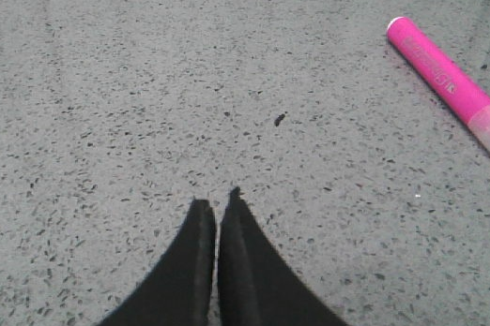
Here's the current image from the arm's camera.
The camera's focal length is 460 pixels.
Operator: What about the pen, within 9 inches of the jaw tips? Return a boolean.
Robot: True
